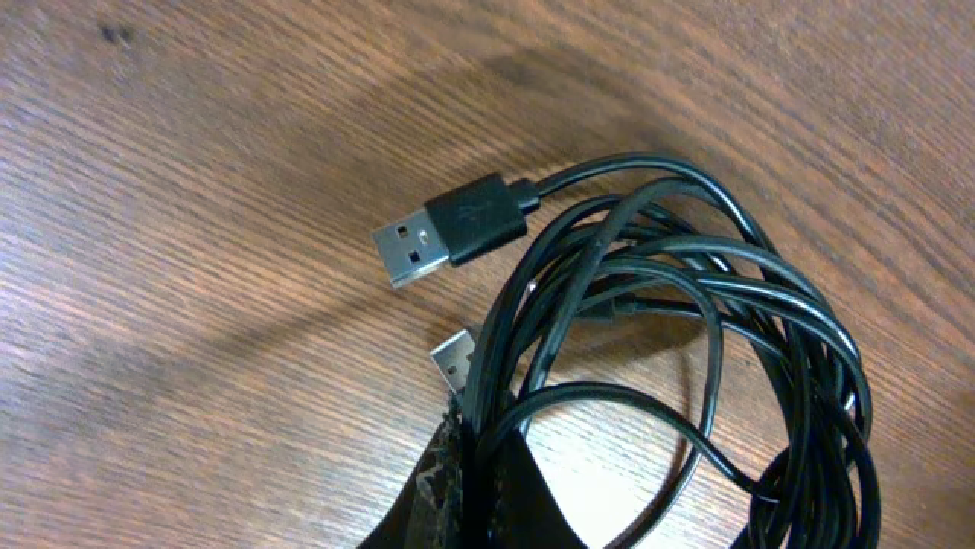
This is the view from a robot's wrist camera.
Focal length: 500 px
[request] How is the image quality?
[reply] The image is somewhat soft and grainy, with a bright glare patch near the bottom.
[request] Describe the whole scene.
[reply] A bundle of coiled black cables lies on a brown wood-grain surface, with a USB plug sticking out to the left and another metal connector partly hidden beneath the coils. A dark gripper reaches in from the bottom edge, in front of a bright reflection on the surface.
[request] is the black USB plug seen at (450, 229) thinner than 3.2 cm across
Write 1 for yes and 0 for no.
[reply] 1
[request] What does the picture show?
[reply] It shows a coiled bundle of black USB cable on a brown wood-grain surface, with a dark gripper at the bottom edge.
